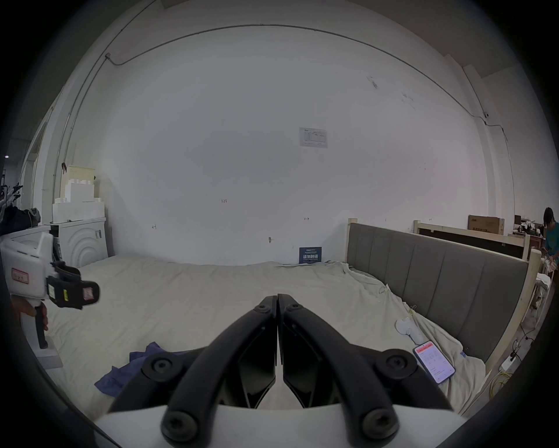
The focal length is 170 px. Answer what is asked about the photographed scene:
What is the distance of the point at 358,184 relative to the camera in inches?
48.59

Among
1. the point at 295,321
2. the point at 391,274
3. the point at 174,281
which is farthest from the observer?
the point at 174,281

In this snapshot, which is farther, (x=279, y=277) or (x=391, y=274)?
(x=279, y=277)

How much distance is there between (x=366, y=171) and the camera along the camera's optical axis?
1.23 meters

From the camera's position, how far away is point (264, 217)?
3.947ft

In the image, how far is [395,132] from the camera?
1.21 m

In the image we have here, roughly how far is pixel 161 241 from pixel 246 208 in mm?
790

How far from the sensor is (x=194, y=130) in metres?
1.09

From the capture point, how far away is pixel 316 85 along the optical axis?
1118 mm

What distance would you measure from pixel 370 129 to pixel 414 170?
25.28 inches

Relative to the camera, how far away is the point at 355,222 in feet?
3.80

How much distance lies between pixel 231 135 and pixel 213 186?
416mm

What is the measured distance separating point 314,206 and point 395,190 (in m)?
0.83

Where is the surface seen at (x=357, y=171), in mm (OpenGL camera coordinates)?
(634, 438, -1222)

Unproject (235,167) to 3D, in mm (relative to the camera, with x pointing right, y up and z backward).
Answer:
(-325, 423, -1153)

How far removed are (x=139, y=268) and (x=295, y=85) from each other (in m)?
1.90

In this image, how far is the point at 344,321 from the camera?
49.9 centimetres

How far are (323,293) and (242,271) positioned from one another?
0.55m

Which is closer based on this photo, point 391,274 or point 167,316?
point 167,316

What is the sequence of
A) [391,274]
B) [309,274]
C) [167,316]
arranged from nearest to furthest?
[167,316] < [391,274] < [309,274]

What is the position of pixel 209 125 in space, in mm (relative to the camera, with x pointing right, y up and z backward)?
(-568, 790, -1100)

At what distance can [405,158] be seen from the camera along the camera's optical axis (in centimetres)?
124.8
